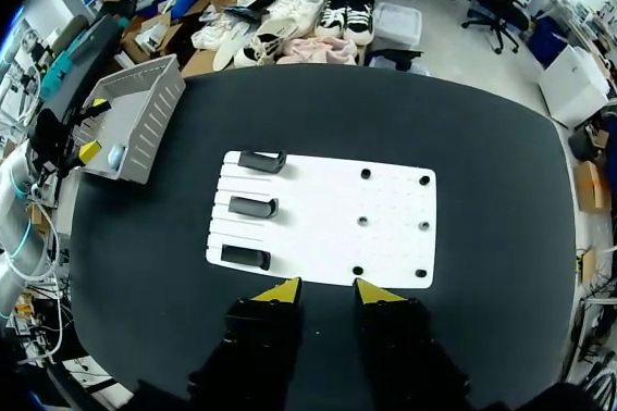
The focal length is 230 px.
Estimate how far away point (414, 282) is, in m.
0.261
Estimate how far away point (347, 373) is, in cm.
23.7
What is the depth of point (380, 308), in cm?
9.9
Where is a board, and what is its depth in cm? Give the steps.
Position in the image: (324, 214)
Edges: (317, 281), (330, 159)
Apparent size = sqrt((330 - 317)^2 + (281 - 159)^2) = 123 px
True size ≈ 15.8 cm
Distance = focal length * true size / apparent size = 230 * 15.8 / 123 = 29.5 cm
